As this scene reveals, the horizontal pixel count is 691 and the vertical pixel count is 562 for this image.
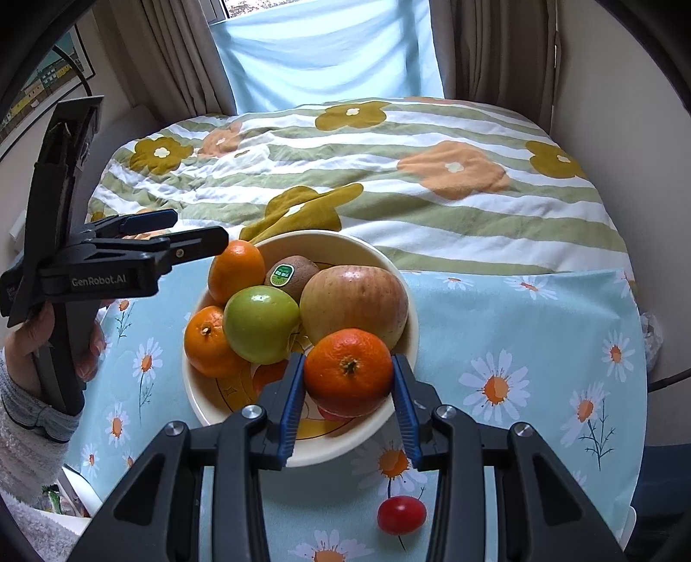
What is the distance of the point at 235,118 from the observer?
0.971m

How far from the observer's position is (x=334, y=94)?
1075mm

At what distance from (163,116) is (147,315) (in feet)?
4.904

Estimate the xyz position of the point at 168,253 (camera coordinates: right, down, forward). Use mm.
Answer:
(-90, -21, 112)

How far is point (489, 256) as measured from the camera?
440 millimetres

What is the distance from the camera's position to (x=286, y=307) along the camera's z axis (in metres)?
0.168

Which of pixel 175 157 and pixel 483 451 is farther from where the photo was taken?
pixel 175 157

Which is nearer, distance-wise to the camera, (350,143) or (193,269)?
(193,269)

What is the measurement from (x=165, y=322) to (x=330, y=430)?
0.770ft

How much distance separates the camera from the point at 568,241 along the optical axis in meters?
0.393

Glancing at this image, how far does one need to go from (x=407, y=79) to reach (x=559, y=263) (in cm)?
116.4

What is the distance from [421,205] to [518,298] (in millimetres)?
362

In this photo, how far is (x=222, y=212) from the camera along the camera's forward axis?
655mm

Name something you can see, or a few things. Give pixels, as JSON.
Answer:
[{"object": "pale blue drape", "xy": [328, 48]}]

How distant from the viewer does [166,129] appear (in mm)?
901

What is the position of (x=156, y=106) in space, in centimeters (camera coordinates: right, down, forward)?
(-108.0, -107.7, 91.8)

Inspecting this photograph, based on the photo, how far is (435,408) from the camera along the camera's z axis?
75 mm

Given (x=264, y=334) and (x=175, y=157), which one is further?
(x=175, y=157)
